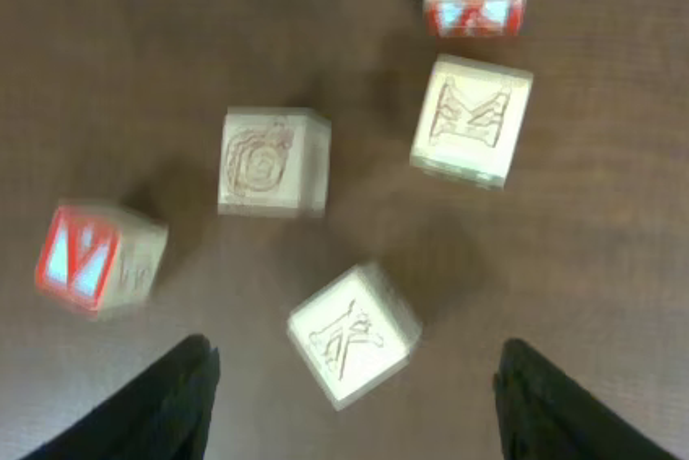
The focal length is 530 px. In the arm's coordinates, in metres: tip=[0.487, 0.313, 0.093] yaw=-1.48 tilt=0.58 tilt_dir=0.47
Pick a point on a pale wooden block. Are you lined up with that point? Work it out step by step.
Pale wooden block: pixel (355, 327)
Where the gripper would land: (418, 296)
Gap right in the image ≈ -0.016 m
Gap up in the image ≈ -0.006 m
Image right, in the arm's axes = (cos(yaw), sin(yaw)) = (cos(-1.48), sin(-1.48)) = (0.091, -0.996)
Image up, in the arm's axes = (-sin(yaw), cos(yaw)) = (0.996, 0.091)
Move = gap right × image right + gap up × image up = -0.016 × (0.091, -0.996) + (-0.006) × (0.996, 0.091) = (-0.007, 0.015) m
Goal = tip + move = (0.487, 0.313) + (-0.007, 0.015) = (0.480, 0.328) m
Distance to move = √((-0.007)² + 0.015²) = 0.017 m
Lined up (within 0.02 m)? 0.017 < 0.02, so yes
